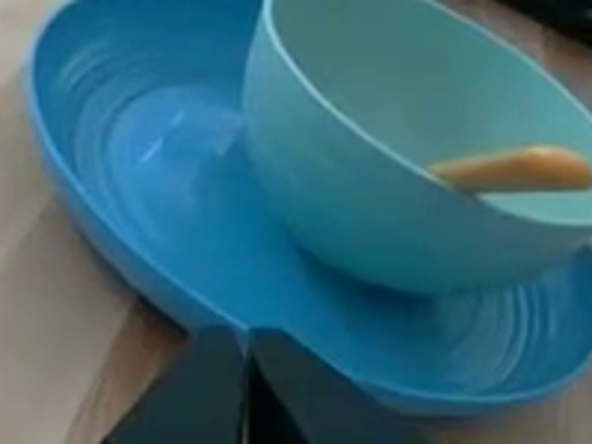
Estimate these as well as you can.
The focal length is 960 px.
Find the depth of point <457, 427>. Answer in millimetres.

Roughly 350 mm.

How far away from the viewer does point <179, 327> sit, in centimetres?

Roughly 32.4 cm.

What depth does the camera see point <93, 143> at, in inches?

Roughly 14.2 in.

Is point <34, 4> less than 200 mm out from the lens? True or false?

False.

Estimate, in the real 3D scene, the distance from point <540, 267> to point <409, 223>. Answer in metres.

Roughly 0.055 m.

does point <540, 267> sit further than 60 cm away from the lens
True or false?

False.

